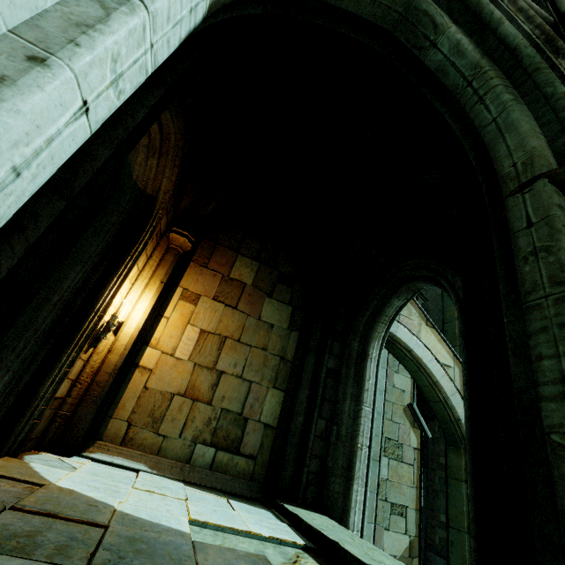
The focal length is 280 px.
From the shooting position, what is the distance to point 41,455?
4.25m

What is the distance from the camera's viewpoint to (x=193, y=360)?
620cm

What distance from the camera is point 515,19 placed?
2.35 meters

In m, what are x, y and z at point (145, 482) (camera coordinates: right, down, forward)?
(-2.10, 3.05, 4.31)

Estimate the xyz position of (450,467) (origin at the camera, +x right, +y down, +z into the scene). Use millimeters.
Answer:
(4256, 4680, 7148)

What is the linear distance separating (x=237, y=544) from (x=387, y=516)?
9.25 meters

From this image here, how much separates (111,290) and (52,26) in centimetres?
458

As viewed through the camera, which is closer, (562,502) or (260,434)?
(562,502)

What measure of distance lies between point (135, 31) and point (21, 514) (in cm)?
357

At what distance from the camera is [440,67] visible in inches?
102

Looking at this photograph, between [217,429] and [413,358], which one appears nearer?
[217,429]

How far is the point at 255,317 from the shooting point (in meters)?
7.09

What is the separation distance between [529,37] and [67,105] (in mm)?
3395

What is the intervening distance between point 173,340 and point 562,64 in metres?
6.80

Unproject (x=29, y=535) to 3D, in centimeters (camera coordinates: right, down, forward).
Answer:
(-188, 188, 210)

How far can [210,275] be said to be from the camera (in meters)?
7.10

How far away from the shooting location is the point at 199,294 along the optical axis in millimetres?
6820

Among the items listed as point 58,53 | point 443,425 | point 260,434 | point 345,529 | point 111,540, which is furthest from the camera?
point 443,425

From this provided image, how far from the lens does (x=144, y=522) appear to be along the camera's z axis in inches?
113

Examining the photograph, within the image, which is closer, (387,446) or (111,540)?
(111,540)

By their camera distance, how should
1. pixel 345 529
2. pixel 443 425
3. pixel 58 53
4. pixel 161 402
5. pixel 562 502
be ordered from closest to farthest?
pixel 58 53 < pixel 562 502 < pixel 345 529 < pixel 161 402 < pixel 443 425

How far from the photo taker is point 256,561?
2650mm

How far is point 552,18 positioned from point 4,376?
7.63m
